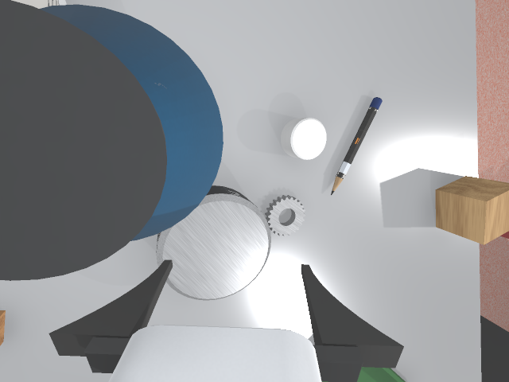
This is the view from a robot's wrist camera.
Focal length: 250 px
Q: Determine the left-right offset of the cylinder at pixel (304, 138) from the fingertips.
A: right 4.7 centimeters
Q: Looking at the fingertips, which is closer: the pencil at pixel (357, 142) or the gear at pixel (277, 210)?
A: the gear
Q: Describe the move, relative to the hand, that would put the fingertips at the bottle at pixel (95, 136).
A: left 0.7 centimeters, up 8.5 centimeters and back 7.8 centimeters
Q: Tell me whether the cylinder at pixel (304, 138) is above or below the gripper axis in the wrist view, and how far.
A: up 4.9 centimeters
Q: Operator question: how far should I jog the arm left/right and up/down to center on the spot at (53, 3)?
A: left 9.6 centimeters and up 12.7 centimeters
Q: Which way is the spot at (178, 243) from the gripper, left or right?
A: left
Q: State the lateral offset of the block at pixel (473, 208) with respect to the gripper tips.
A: right 23.6 centimeters
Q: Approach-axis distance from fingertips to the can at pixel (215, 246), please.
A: about 4.0 centimeters
